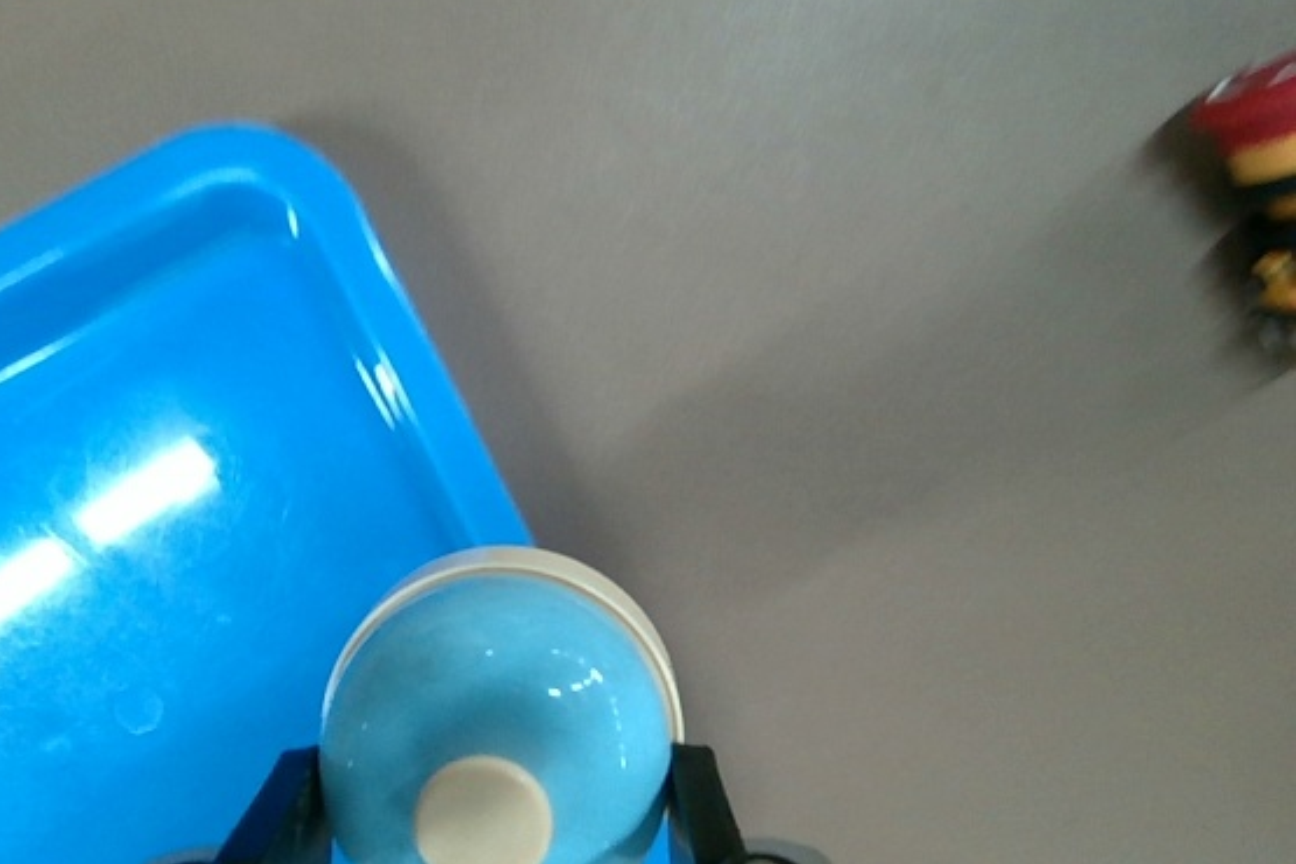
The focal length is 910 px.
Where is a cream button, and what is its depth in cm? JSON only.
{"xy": [491, 764], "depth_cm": 12.3}
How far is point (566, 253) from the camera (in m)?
0.258
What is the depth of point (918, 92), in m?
0.249
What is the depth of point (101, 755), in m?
0.282
